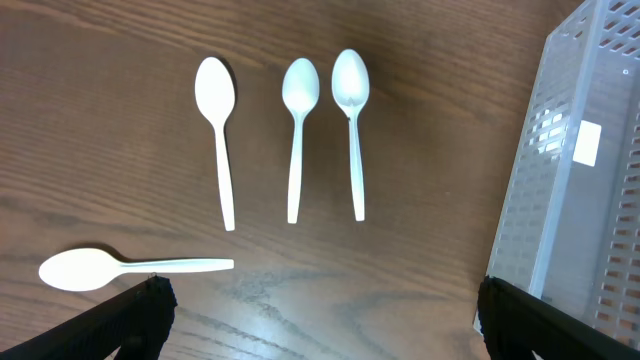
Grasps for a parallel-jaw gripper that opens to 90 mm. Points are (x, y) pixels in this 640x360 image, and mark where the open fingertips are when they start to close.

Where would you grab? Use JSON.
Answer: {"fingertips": [[186, 98], [245, 96]]}

